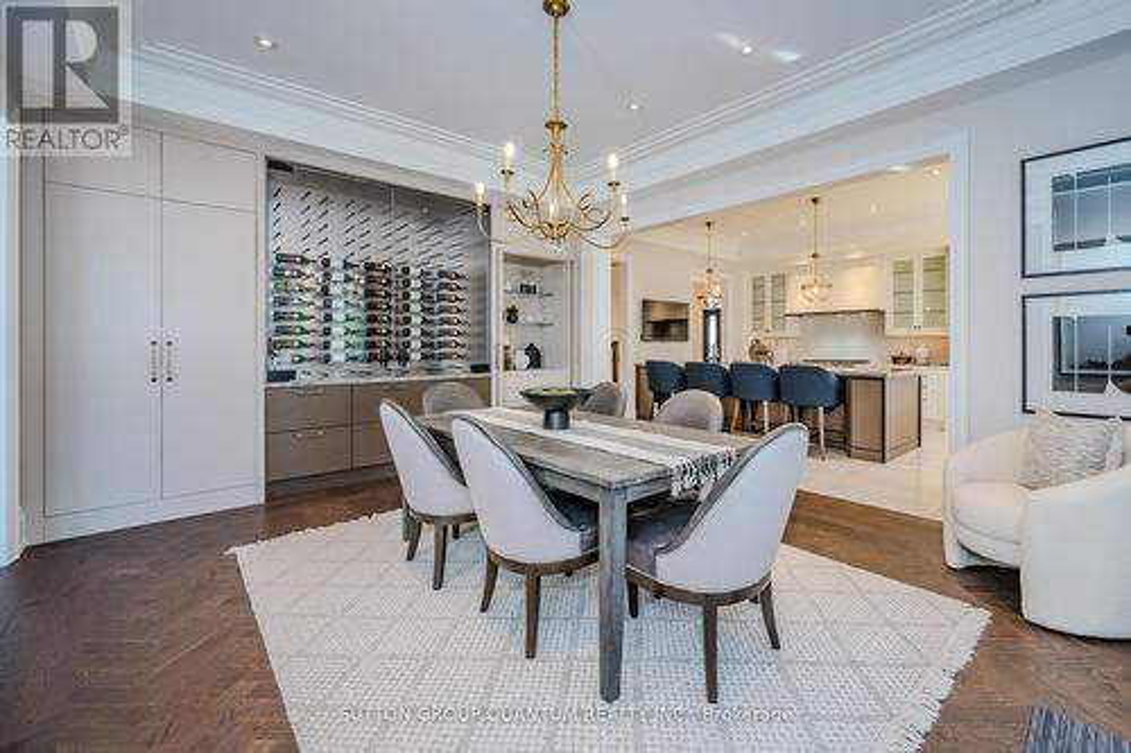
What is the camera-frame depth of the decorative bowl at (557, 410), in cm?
263.7
